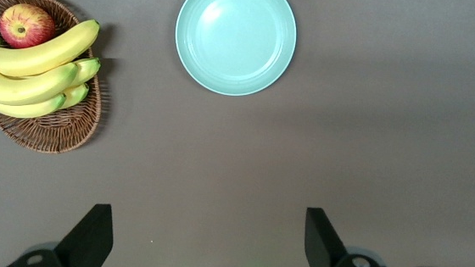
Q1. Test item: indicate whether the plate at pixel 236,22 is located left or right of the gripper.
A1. Right

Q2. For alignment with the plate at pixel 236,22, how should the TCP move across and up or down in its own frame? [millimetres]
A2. 20 mm right, 162 mm up

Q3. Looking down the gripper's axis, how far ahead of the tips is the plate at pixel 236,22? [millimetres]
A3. 406 mm

